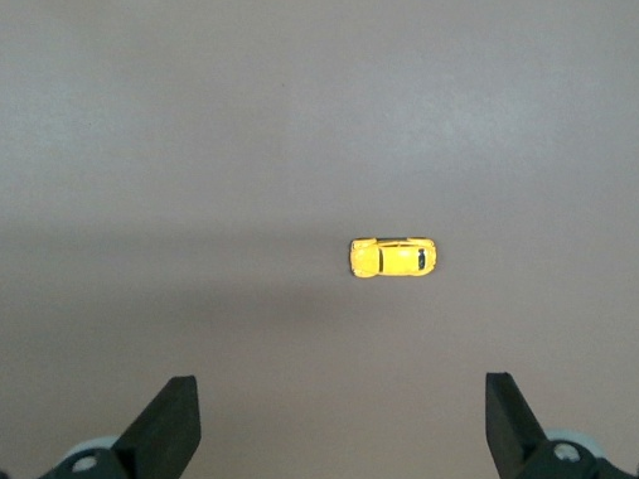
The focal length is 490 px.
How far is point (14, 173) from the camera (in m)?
0.617
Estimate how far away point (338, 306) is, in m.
0.633
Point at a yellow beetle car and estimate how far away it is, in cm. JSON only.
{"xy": [393, 257], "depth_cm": 59.9}
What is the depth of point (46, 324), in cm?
62.9
